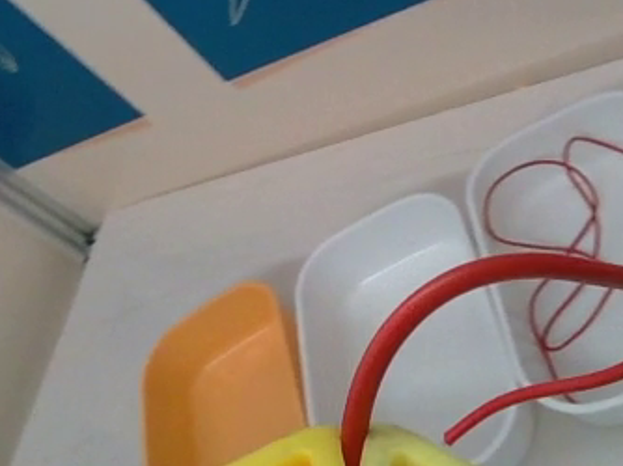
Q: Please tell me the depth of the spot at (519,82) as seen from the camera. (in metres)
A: 0.717 m
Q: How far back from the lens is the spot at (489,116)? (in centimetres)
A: 71.2 cm
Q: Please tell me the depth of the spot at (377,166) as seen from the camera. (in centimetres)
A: 77.0 cm
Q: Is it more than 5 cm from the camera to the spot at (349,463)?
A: Yes
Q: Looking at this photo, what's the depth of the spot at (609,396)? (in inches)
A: 19.8 in
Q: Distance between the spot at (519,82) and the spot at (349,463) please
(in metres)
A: 0.690 m
